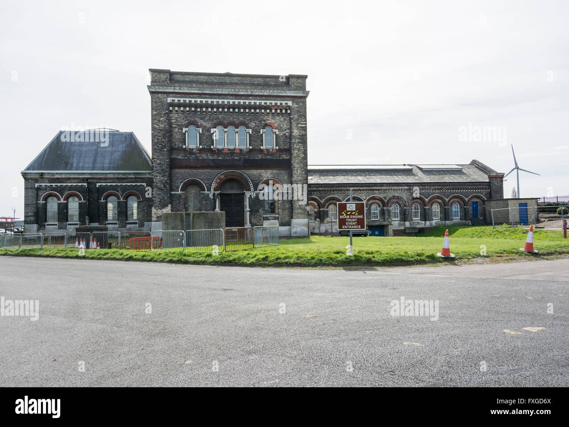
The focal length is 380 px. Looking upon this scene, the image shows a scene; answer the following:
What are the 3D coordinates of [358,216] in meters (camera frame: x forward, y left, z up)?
(14.76, -2.88, -0.13)

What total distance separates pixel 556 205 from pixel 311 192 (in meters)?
24.3

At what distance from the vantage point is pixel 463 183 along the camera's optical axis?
36.4m

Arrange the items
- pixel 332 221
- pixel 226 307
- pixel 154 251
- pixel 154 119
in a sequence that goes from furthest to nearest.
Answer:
pixel 332 221 → pixel 154 119 → pixel 154 251 → pixel 226 307

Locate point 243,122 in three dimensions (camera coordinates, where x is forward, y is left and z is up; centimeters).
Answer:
(2689, 293, 648)

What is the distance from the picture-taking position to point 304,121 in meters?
27.5

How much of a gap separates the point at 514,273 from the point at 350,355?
821 centimetres

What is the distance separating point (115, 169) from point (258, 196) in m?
13.6

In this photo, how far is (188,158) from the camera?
86.0 feet

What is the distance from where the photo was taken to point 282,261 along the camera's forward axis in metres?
13.8

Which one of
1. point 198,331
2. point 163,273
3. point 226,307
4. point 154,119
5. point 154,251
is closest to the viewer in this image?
point 198,331

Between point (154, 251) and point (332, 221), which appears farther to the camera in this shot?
point (332, 221)

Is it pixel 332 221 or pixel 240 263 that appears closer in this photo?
pixel 240 263

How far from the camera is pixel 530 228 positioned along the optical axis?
14.0 metres

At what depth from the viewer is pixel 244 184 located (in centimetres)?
2668

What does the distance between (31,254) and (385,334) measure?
2258 cm

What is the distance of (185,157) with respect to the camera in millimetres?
26205

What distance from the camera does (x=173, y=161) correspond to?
26.1 metres

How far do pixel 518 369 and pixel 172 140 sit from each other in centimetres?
2542

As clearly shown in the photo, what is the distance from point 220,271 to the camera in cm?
1246

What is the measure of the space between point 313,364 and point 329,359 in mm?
224

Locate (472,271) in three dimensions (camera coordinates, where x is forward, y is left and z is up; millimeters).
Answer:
(10953, -5452, -1685)

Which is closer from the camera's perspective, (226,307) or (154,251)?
(226,307)
